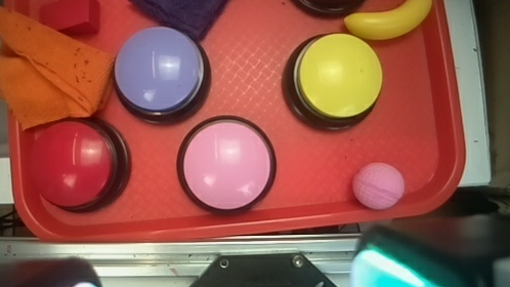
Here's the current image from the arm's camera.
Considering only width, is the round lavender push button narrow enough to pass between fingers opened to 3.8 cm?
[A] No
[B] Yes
A
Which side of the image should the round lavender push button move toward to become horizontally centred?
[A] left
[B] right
B
